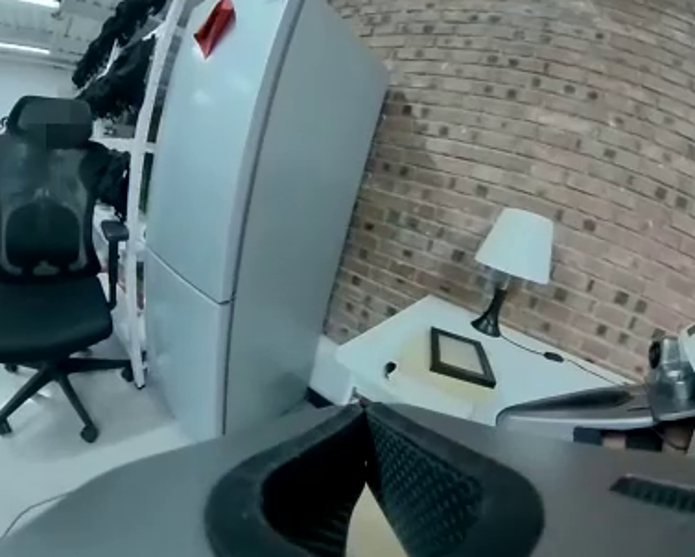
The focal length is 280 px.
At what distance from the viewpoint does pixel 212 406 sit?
0.782 meters

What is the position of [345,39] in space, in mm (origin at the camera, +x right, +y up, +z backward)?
(-10, 679, -646)

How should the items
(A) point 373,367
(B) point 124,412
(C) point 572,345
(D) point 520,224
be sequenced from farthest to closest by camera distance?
(B) point 124,412
(C) point 572,345
(D) point 520,224
(A) point 373,367

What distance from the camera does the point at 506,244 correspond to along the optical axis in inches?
26.70

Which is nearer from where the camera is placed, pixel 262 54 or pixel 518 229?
pixel 262 54

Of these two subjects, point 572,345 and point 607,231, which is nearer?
point 607,231

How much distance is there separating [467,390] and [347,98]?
2.748 ft

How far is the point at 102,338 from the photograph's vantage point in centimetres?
74.2

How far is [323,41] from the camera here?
23.29 inches

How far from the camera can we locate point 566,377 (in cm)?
60.1

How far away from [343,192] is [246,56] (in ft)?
1.750

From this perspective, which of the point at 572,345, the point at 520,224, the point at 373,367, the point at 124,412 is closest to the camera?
the point at 373,367

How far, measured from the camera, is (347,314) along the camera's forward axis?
121.4 cm

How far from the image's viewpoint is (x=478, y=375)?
420 mm

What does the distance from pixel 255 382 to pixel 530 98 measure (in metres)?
1.352

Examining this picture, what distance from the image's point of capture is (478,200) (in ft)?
2.857

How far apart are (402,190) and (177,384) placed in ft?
3.607

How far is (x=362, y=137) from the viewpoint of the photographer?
91.8 centimetres

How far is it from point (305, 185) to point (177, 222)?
0.387 metres

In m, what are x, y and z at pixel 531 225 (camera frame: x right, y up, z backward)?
(0.487, 0.139, -0.648)

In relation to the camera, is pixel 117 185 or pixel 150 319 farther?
pixel 150 319

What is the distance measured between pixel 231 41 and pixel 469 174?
818 mm

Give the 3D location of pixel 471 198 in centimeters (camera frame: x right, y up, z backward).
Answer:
(42.2, 27.5, -88.3)
